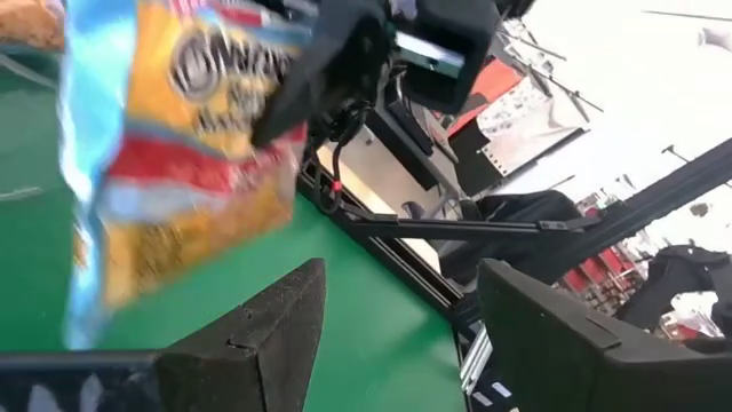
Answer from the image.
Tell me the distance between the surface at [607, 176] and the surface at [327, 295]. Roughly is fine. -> 160 in
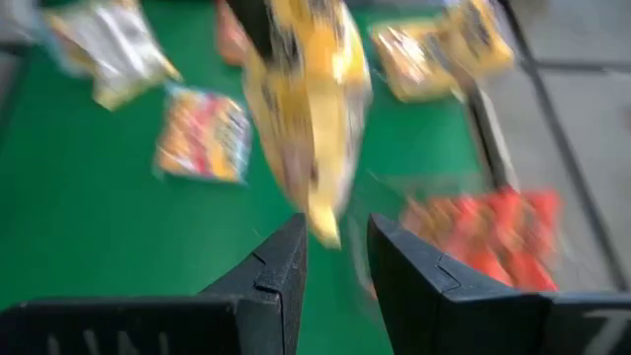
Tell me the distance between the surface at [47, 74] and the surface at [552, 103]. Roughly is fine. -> 81 in
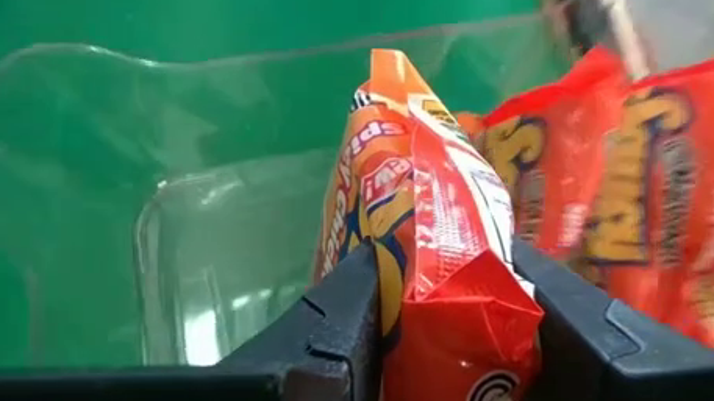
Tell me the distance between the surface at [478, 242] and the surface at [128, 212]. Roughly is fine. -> 8 in
